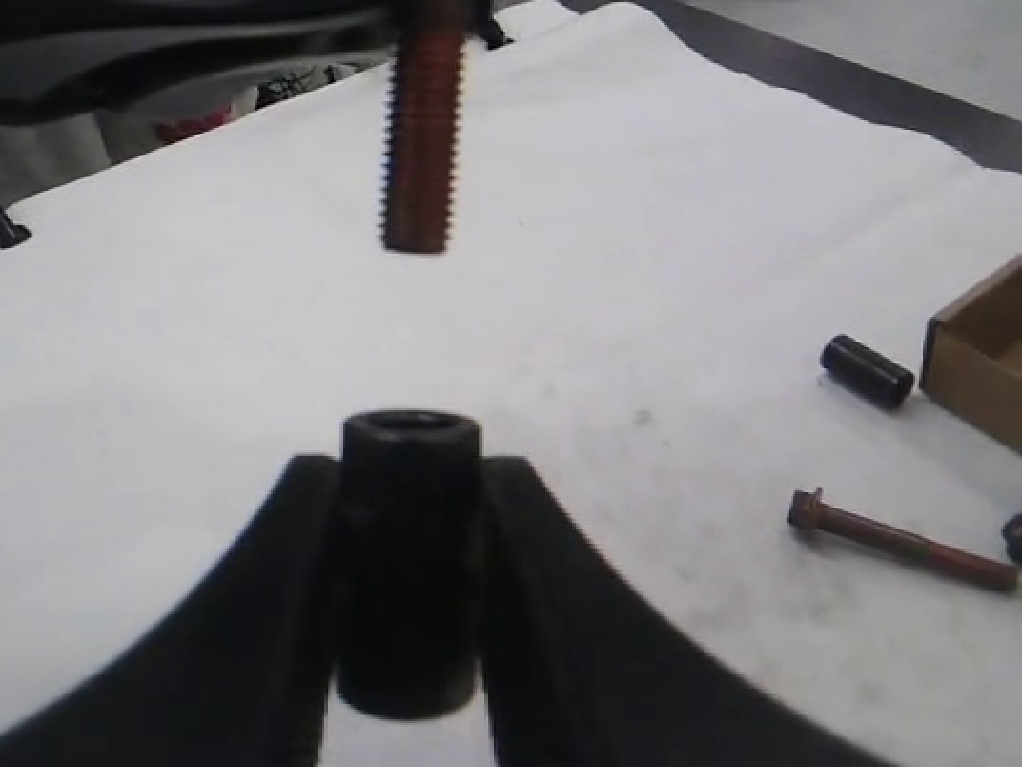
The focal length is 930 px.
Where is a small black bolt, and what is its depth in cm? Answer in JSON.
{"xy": [2, 220], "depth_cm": 66.5}
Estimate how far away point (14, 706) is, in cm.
36.2
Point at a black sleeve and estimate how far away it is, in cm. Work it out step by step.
Location: (408, 567)
Edges: (407, 720), (411, 411)
Size in pixels = sqrt((411 - 407)^2 + (720 - 411)^2) = 309 px
Real size: about 3.5 cm
Depth = focal length * real size / size in pixels = 930 * 3.5 / 309 = 10.5 cm
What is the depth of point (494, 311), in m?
0.500
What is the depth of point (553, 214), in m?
0.563
